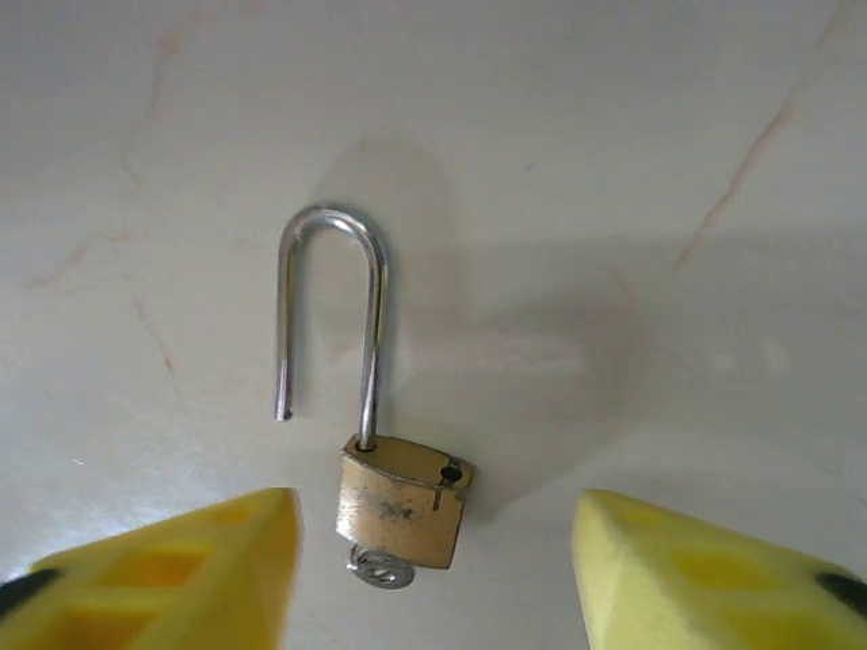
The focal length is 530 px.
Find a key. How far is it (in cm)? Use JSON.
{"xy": [381, 570], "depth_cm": 13.9}
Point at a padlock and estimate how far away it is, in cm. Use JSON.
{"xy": [401, 508], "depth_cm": 12.1}
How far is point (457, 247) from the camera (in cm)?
10.3
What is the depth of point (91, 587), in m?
0.060
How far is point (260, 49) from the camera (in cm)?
9.6
